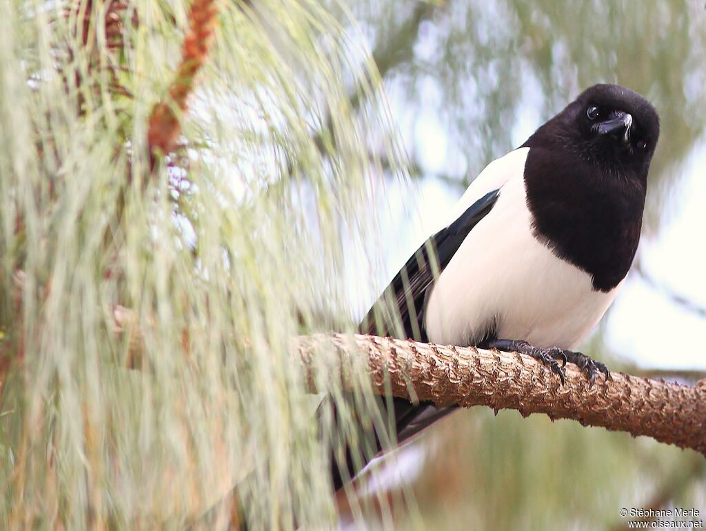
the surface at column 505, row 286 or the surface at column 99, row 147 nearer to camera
the surface at column 99, row 147

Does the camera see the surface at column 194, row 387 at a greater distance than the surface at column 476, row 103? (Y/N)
N

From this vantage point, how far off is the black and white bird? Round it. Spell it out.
seventy-two centimetres

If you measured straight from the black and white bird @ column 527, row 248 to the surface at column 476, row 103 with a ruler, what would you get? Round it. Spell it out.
eight centimetres

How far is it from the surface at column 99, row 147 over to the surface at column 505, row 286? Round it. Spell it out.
thirty-four centimetres

